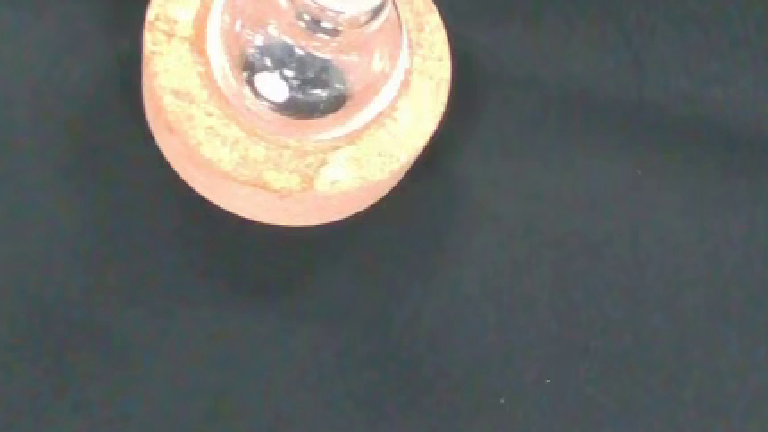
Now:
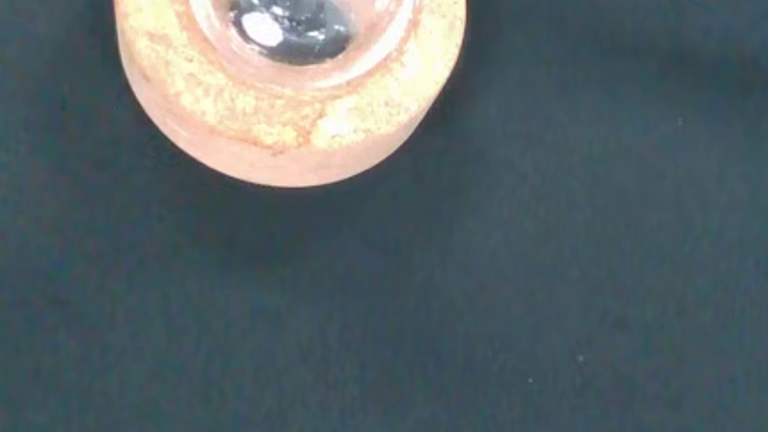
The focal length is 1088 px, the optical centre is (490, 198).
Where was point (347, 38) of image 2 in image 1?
[346, 96]
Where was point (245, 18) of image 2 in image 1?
[257, 77]
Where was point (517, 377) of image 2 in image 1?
[490, 398]
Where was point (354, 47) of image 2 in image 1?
[352, 104]
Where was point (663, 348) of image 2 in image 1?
[621, 375]
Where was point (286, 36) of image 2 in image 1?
[293, 94]
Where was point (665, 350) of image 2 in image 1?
[623, 376]
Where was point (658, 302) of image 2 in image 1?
[617, 333]
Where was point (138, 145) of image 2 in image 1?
[157, 186]
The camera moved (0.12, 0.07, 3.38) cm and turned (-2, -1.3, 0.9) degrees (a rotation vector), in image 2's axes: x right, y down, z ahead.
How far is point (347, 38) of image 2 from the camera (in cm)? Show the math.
Match in image 1: (346, 96)
Lens distortion: small
Without the rotation = (346, 96) rotated by (2, 1.3, -0.9) degrees = (369, 60)
Disparity in x = 369 - 347 = 22 px
Pixels from centre = 369 - 490 = -121 px
Depth = (focal length × move right - pixels from centre × move ahead) / disparity = (1088 × 0.12 - (-121) × 3.38) / 22 = (130.56 - (-408.98)) / 22 = 539.54 / 22 = 24.5 cm
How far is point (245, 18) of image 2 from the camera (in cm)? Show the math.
Match in image 1: (257, 77)
Lens distortion: small
Without the rotation = (257, 77) rotated by (2, 1.3, -0.9) degrees = (280, 43)
Disparity in x = 280 - 245 = 35 px
Pixels from centre = 280 - 490 = -210 px
Depth = (focal length × move right - pixels from centre × move ahead) / disparity = (1088 × 0.12 - (-210) × 3.38) / 35 = (130.56 - (-709.8)) / 35 = 840.36 / 35 = 24.0 cm
